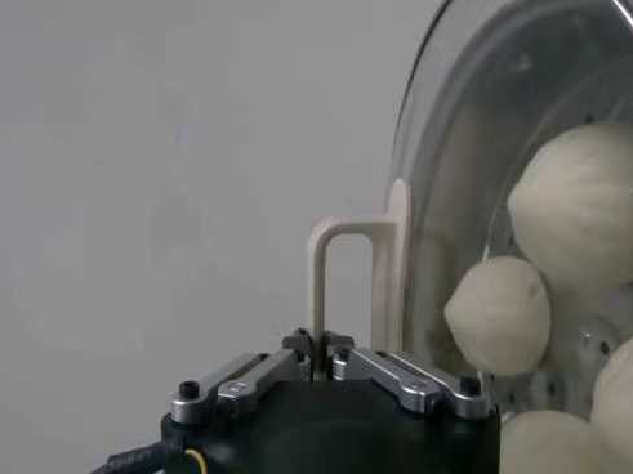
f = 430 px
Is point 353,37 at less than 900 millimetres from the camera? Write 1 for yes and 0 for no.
1

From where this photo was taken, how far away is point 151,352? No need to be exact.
527 millimetres

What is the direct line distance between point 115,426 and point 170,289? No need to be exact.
196 millimetres

